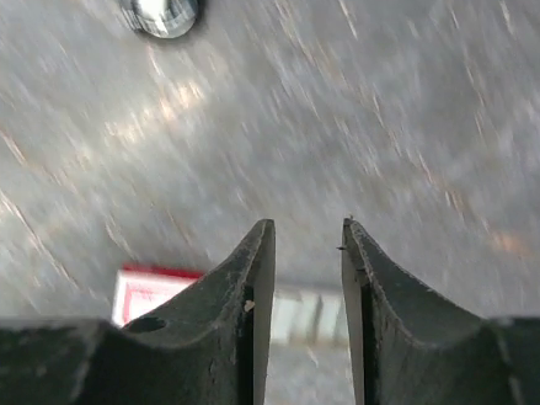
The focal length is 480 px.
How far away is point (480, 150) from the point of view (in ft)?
0.817

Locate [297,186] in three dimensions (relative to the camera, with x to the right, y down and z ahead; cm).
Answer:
(1.5, -0.9, 26.0)

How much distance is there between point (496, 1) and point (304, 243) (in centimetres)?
16.0

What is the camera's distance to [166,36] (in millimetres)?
215

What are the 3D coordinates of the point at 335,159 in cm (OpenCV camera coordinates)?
(3.5, -2.3, 25.2)

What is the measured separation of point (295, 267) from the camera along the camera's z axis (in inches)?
11.27

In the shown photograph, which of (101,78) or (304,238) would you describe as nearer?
(101,78)

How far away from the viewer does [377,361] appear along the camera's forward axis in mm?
77

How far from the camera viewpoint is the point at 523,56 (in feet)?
0.735

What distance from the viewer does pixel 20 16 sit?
22.0 cm

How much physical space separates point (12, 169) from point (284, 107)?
143 millimetres

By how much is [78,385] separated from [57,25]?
0.225 m

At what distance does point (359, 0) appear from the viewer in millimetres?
213

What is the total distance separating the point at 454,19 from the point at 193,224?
172mm

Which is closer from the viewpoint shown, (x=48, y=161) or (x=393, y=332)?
(x=393, y=332)

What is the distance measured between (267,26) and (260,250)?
138mm

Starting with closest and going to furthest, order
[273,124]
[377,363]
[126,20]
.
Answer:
[377,363] < [126,20] < [273,124]

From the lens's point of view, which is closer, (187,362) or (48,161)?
(187,362)

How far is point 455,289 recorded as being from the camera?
29.5 cm

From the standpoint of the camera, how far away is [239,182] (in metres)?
0.259

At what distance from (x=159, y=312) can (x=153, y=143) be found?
175 millimetres

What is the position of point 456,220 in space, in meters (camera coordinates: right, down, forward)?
(0.108, 0.011, 0.271)

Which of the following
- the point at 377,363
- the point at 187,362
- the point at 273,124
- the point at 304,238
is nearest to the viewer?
the point at 187,362
